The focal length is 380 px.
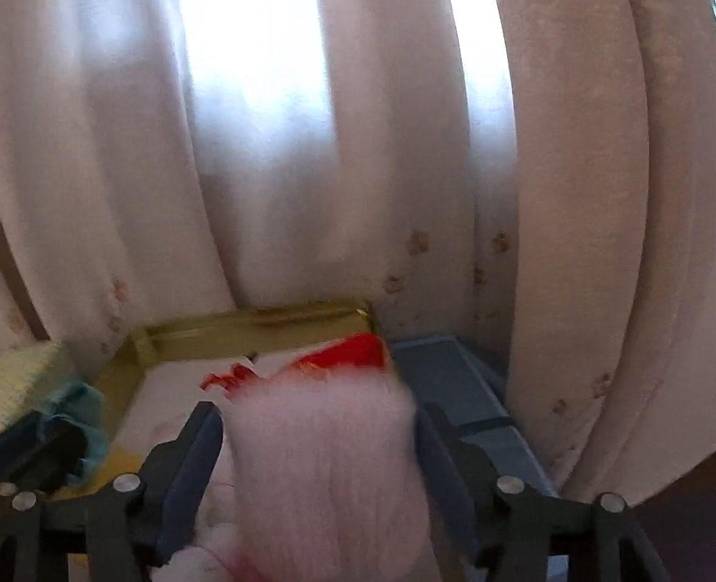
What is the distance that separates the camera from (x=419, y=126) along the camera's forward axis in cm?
23.2

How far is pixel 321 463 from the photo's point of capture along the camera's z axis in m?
0.106

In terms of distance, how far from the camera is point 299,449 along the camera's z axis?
4.21 inches

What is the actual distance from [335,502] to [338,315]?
199mm

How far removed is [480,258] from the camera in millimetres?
296

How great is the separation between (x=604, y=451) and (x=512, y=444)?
0.251 feet

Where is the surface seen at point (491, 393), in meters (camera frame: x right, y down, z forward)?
(0.100, 0.074, 0.257)

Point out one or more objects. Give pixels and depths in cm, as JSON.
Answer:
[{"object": "blurred pink fluffy toy", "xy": [324, 477], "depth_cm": 10.4}]

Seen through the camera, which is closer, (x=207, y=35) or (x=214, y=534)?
(x=214, y=534)

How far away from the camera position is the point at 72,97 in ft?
0.578

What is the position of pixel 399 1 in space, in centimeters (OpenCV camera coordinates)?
(3.2, -18.4, 18.5)

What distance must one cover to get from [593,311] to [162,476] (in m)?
0.204

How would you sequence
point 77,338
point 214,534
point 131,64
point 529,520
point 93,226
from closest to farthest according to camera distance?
point 529,520
point 214,534
point 131,64
point 93,226
point 77,338

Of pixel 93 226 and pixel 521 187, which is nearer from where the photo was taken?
pixel 521 187

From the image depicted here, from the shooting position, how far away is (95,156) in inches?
7.95

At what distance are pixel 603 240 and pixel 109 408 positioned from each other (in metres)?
0.320

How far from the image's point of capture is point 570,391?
195 mm

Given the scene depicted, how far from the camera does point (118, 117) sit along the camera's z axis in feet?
0.634
